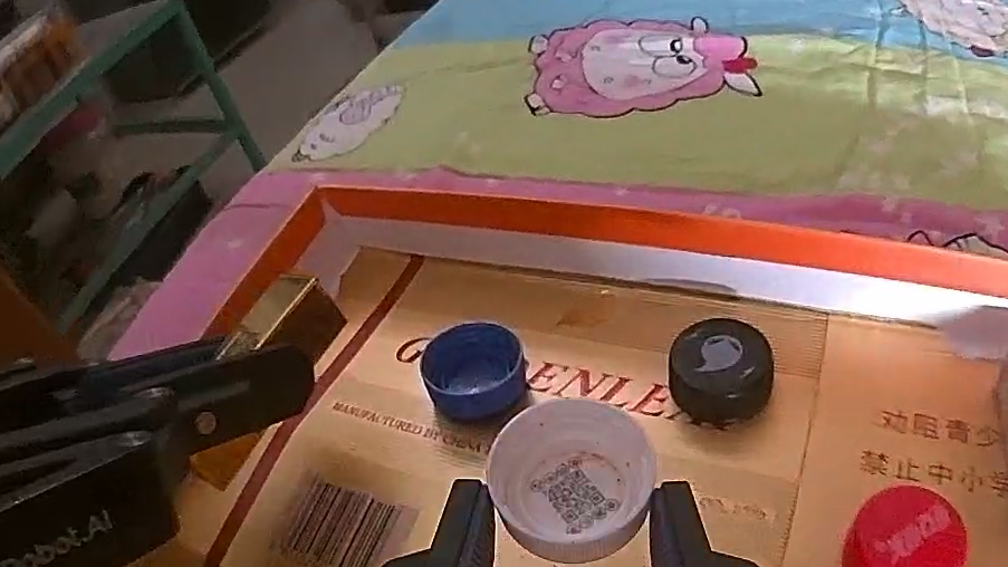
Of the red cap at [902, 546] and the blue cap at [471, 372], the lower depth value goes to the red cap.
Of the white bottle cap at [570, 476] and the cartoon-sheep cloth, the one nearer the lens is the white bottle cap.
The span of the black cap at [720, 372] from edge to edge is 2.9cm.
The gold case is at a depth of 16.9cm.
